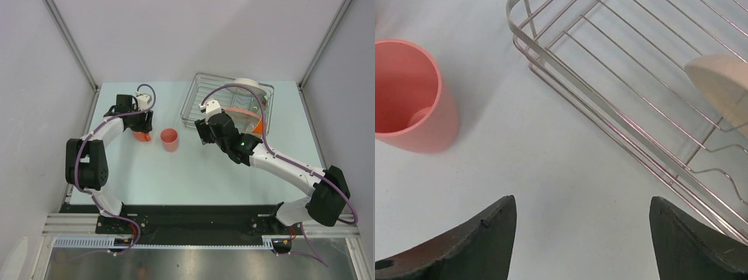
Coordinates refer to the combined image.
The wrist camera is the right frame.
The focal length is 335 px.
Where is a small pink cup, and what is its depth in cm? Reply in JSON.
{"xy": [390, 92], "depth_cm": 29.8}
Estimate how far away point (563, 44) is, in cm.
38.3
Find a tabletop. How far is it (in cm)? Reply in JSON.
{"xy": [565, 241], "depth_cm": 33.4}
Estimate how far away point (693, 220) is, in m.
0.114
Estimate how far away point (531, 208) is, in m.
0.339
